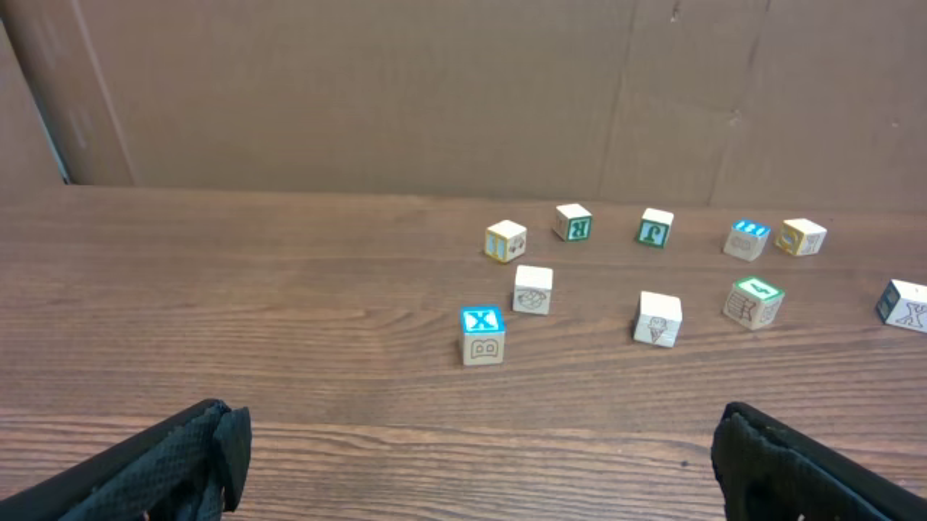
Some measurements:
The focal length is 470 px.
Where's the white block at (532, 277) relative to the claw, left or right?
Right
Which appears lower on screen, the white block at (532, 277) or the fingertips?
The fingertips
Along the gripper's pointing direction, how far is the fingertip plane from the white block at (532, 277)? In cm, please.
About 28.2 centimetres
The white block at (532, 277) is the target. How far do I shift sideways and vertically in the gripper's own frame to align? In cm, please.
5.6 centimetres to the right / 11.5 centimetres down
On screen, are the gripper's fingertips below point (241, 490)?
No
